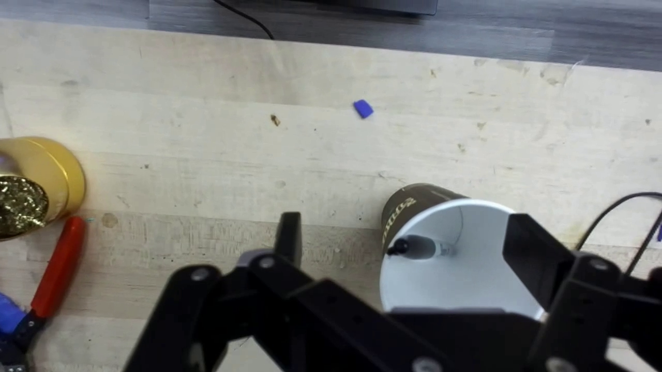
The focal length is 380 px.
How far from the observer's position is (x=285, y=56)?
0.274 metres

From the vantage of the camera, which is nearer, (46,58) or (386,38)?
(46,58)

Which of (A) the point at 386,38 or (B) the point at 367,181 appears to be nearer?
(B) the point at 367,181

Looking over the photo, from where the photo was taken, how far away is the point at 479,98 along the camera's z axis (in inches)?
11.11

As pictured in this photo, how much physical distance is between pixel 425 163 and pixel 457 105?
0.049 m

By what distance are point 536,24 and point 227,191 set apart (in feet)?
4.214

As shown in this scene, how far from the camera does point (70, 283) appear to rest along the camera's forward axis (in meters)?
0.309

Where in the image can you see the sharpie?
(418, 247)

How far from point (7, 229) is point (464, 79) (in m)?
0.328

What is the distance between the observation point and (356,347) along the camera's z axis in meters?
0.076

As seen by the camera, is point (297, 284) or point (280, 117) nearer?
point (297, 284)

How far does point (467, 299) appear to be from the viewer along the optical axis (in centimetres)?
22.6

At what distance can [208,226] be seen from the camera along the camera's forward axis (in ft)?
0.986

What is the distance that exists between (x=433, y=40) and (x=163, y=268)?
1.126 metres

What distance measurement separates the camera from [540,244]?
0.436 ft

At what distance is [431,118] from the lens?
285 mm

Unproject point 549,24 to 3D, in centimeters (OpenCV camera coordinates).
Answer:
(69.1, -52.2, 121.3)

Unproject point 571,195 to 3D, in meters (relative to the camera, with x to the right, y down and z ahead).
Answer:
(0.188, 0.006, 0.299)
